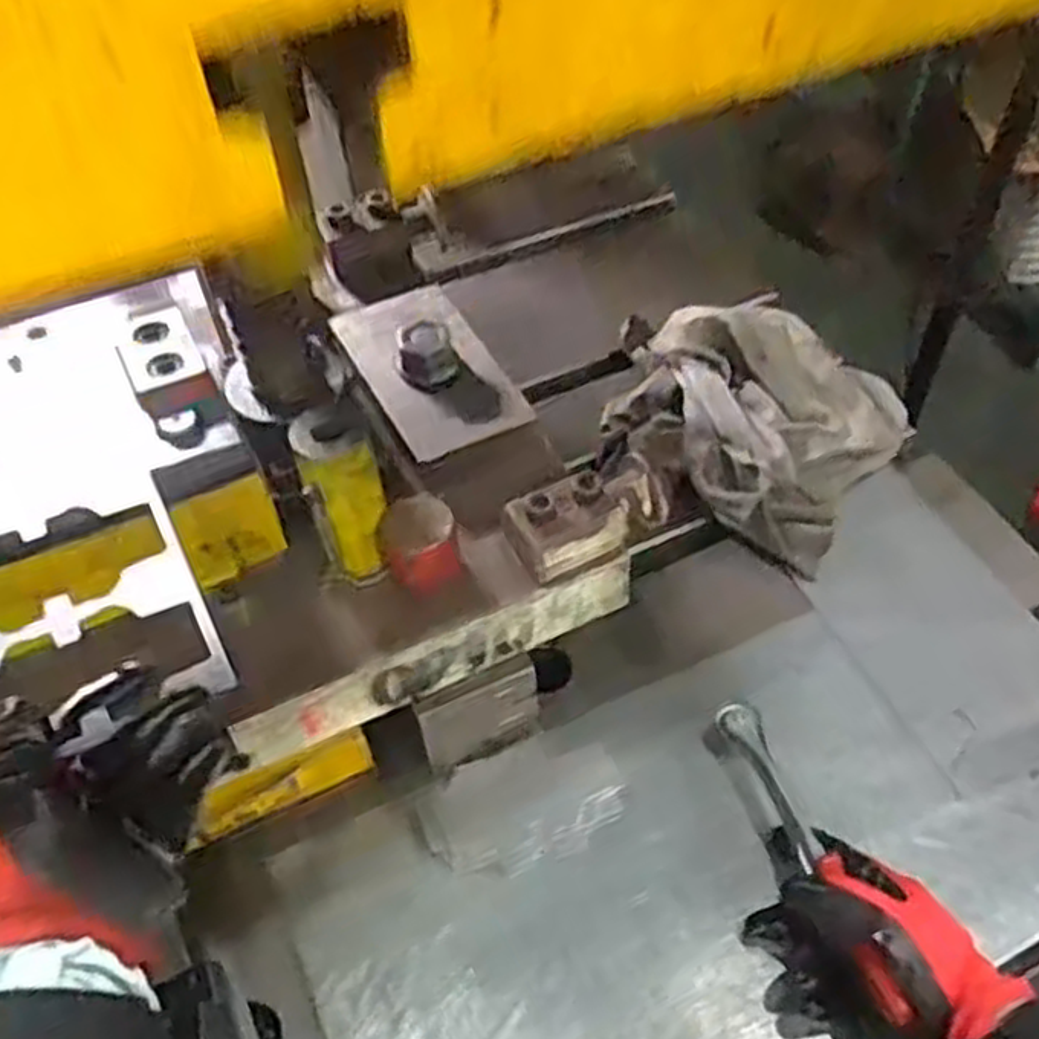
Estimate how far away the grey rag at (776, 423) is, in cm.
81.1
